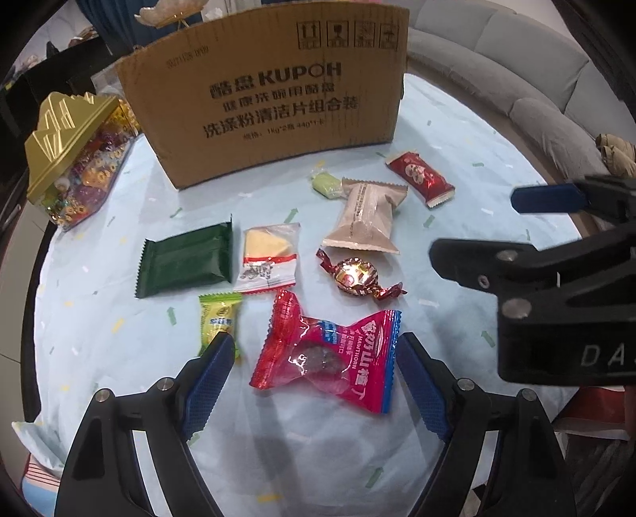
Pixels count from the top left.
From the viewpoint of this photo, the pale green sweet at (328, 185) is 191 mm away.
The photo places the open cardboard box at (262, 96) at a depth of 154 mm.
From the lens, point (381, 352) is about 119 mm away.
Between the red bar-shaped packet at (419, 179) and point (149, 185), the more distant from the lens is point (149, 185).
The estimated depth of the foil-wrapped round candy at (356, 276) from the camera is 147 mm.
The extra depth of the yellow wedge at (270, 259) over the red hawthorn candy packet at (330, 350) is 45 mm.
